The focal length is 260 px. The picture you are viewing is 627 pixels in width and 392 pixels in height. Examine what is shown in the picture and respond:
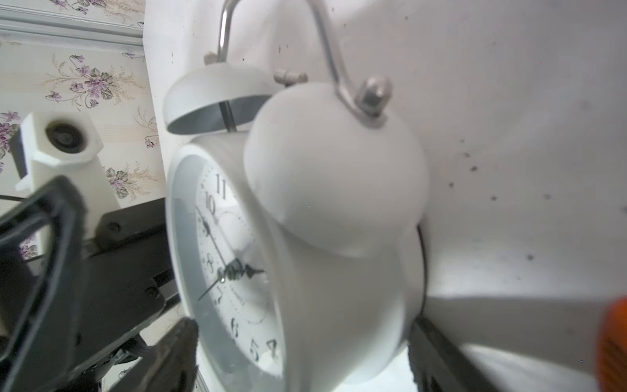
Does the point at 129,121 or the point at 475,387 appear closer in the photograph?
the point at 475,387

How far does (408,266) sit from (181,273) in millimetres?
107

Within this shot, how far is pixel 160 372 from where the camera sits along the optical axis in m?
0.07

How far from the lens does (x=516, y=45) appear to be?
0.06m

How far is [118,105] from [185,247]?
0.65 m

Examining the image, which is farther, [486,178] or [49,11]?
[49,11]

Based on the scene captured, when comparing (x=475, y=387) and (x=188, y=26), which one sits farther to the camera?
(x=188, y=26)

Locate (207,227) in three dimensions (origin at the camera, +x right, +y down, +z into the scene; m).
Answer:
(-0.048, 0.013, 0.117)

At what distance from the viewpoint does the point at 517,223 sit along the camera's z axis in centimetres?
6.9

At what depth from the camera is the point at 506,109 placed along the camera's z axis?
0.07 m

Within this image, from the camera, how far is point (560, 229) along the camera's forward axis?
6.3cm

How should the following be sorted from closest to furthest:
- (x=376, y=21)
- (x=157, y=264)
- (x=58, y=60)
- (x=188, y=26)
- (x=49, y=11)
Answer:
(x=376, y=21)
(x=157, y=264)
(x=188, y=26)
(x=49, y=11)
(x=58, y=60)

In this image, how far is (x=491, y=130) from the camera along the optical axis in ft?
0.23

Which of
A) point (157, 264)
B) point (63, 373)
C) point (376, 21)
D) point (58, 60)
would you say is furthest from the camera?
point (58, 60)

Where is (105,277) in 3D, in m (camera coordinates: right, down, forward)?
(-0.114, 0.041, 0.139)

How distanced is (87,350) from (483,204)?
0.564ft

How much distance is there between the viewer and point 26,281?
104 millimetres

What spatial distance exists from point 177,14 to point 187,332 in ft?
1.09

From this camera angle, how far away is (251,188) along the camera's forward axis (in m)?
0.07

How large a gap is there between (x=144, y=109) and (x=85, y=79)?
12.7 cm

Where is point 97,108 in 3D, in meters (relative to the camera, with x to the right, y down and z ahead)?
(-0.497, -0.187, 0.565)

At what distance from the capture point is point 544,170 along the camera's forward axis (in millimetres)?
63

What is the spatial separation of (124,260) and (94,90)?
0.63m
